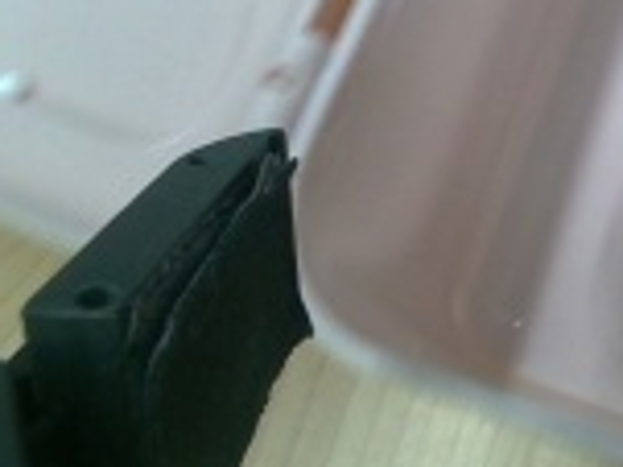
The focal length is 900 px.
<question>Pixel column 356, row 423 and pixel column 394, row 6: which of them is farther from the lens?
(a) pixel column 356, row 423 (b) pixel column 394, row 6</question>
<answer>(a) pixel column 356, row 423</answer>
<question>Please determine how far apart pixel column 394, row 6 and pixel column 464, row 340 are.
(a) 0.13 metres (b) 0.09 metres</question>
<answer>(a) 0.13 metres</answer>
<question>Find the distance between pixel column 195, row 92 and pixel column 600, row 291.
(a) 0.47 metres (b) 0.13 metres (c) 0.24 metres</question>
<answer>(b) 0.13 metres</answer>
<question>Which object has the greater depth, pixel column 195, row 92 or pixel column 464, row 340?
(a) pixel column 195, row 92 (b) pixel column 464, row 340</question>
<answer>(b) pixel column 464, row 340</answer>
